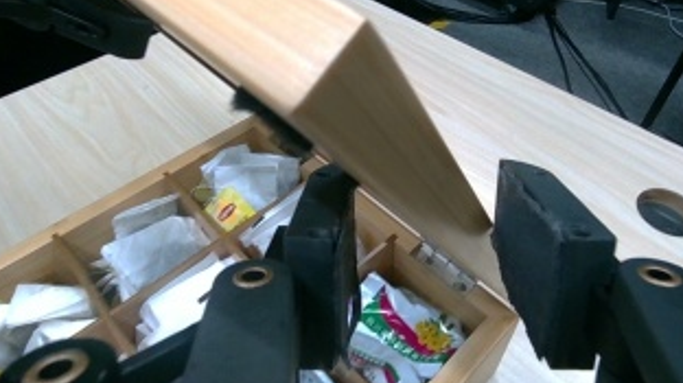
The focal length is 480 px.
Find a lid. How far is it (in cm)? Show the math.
Pixel: (287, 42)
Edges: (257, 95), (331, 0)
Size in pixels = sqrt((331 - 257)^2 + (95 - 0)^2) = 120 px
Actual size ≈ 1.2 cm
Depth = focal length * actual size / size in pixels = 480 * 1.2 / 120 = 4.8 cm
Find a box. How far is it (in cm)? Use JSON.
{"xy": [51, 259], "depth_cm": 27.6}
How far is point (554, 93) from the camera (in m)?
0.490
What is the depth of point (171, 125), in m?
0.451
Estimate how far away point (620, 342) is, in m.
0.067
